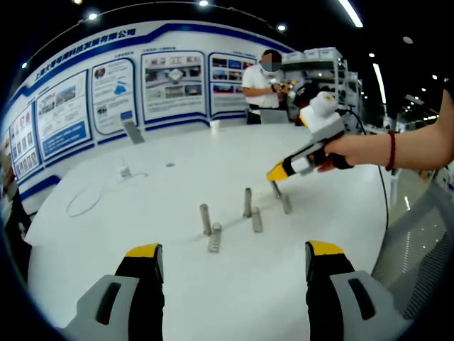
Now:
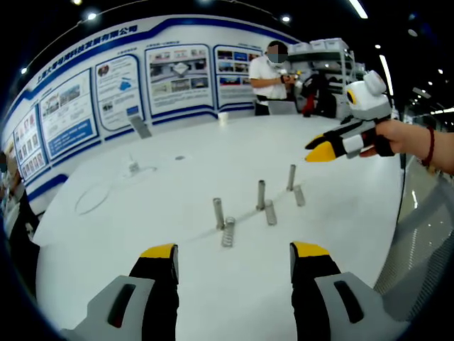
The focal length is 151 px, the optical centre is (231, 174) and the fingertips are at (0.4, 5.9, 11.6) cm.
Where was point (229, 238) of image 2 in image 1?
[215, 244]
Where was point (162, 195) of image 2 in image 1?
[152, 200]
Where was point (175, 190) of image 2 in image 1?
[164, 196]
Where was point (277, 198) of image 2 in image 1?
[263, 206]
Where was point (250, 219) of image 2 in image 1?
[237, 226]
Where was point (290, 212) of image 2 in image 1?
[277, 220]
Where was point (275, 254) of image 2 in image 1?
[261, 261]
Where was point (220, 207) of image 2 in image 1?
[207, 213]
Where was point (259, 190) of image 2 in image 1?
[245, 198]
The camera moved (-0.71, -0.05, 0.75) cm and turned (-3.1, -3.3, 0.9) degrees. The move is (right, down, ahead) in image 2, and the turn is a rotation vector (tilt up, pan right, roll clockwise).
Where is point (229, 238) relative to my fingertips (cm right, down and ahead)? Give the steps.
Match in image 1: (215, 244)
Lens distortion: small
Corrected for the turn = (215, 244) rotated by (3.1, 3.3, -0.9) degrees = (225, 234)
Parallax in x = 225 - 229 = -4 px, too small to triangulate
Depth by eye: about 21.3 cm
Right of the camera: about -0.3 cm
Down from the camera: about 9.7 cm
Offset = (right, down, depth) - fingertips = (-0.3, 9.7, 21.3) - (0.4, 5.9, 11.6) = (-0.7, 3.8, 9.7) cm
Between the fingers? no
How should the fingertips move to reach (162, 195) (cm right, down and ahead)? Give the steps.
Match in image 1: (152, 200)
Lens distortion: too large to triangulate
Depth by eye: about 32.3 cm
Right of the camera: about -15.9 cm
Down from the camera: about 4.8 cm
Offset = (right, down, depth) - fingertips = (-15.9, 4.8, 32.3) - (0.4, 5.9, 11.6) = (-16.3, -1.1, 20.7) cm
Between the fingers? no
